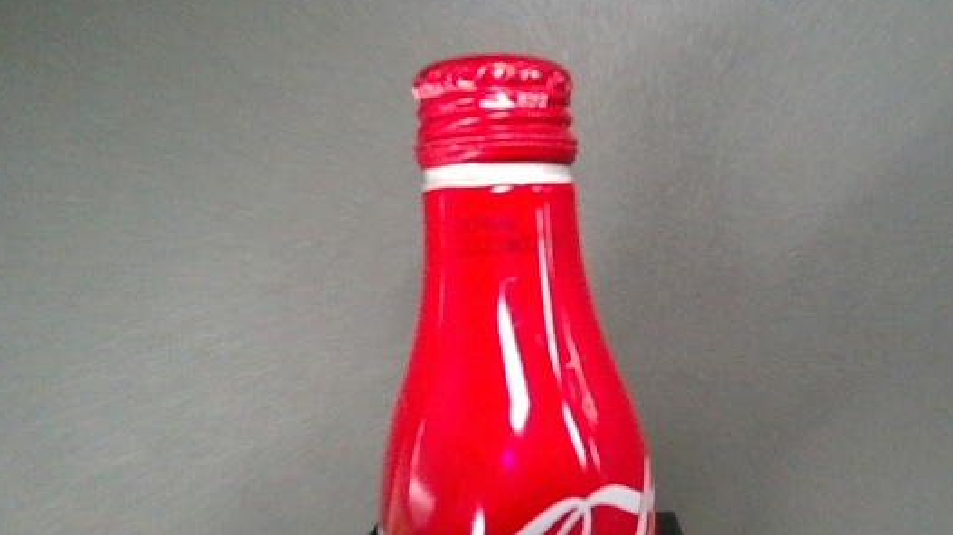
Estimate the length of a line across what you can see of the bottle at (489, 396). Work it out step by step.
Actual span ≈ 3.8 cm
Opposite edges: (398, 396), (626, 396)
Span in pixels = 626 - 398 = 228 px
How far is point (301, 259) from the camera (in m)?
0.196
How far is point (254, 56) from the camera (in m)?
0.190
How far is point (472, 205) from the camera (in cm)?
11.0
